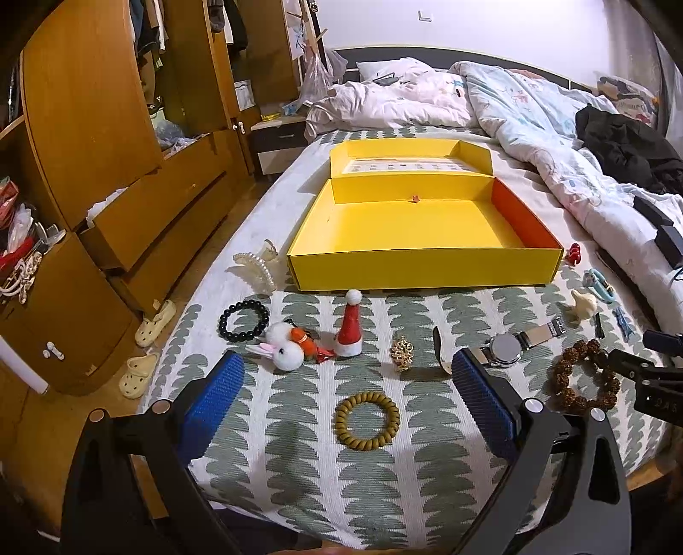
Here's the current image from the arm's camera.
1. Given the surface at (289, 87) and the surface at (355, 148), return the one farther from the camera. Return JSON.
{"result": "surface at (289, 87)"}
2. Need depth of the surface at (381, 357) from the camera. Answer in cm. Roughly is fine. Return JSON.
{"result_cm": 26}
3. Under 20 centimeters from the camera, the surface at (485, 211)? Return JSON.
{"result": false}
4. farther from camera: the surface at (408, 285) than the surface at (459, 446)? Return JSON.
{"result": true}
